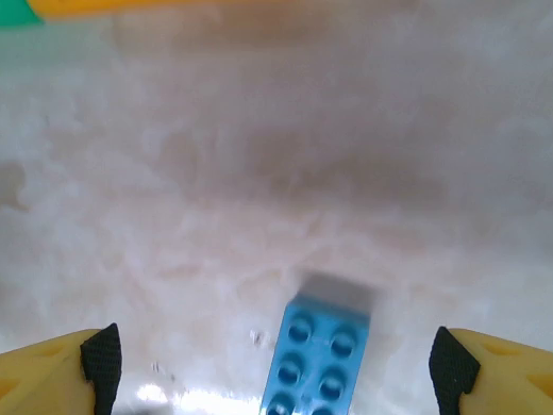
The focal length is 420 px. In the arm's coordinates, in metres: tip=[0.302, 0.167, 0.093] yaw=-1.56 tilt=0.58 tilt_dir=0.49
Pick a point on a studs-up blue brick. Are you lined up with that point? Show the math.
Studs-up blue brick: pixel (321, 336)
Where the gripper would land: (330, 288)
Offset right in the image ~ 0.000 m
Offset up in the image ~ -0.015 m
Image right, in the arm's axes = (cos(yaw), sin(yaw)) = (cos(-1.56), sin(-1.56)) = (0.011, -1.000)
Image up, in the arm's axes = (-sin(yaw), cos(yaw)) = (1.000, 0.011)
Move = offset right * image right + offset up * image up = 0.000 * (0.011, -1.000) + (-0.015) * (1.000, 0.011) = (-0.015, 0.000) m
Goal = tip + move = (0.302, 0.167) + (-0.015, 0.000) = (0.287, 0.167) m
Distance to move = sqrt((-0.015)**2 + 0.000**2) = 0.015 m
Lined up (within 0.02 m)? 0.015 < 0.02, so yes
